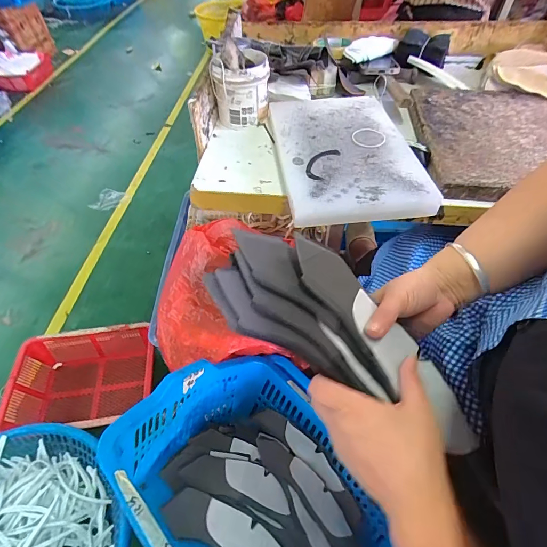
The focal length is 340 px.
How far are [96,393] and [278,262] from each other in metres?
0.979

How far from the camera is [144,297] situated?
50.98 inches

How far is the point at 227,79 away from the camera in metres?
0.547

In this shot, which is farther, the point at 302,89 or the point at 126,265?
the point at 126,265

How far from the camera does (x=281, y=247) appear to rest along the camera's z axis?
363mm

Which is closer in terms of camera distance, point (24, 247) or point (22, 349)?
point (22, 349)

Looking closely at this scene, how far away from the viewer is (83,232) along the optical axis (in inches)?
56.86

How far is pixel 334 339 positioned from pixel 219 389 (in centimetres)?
55.1

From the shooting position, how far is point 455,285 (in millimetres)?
345

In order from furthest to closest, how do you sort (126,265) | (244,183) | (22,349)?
1. (126,265)
2. (22,349)
3. (244,183)

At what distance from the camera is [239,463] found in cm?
70.1

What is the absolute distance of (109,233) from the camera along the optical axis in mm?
1449

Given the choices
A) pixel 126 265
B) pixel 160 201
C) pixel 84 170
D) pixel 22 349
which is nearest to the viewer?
pixel 22 349

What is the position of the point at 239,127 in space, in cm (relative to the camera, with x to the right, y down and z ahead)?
(-6.1, -25.9, 60.9)

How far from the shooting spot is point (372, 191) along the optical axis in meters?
0.455

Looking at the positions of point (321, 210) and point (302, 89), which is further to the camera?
point (302, 89)

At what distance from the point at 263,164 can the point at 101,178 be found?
1706 millimetres

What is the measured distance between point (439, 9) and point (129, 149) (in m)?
1.593

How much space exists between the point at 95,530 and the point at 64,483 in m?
0.137

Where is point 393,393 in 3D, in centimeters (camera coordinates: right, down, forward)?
(10.1, 10.1, 28.9)

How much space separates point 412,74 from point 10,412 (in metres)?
1.300

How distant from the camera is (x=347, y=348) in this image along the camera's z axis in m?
0.305

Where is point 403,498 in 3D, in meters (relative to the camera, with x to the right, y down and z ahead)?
(0.090, 0.155, 0.236)
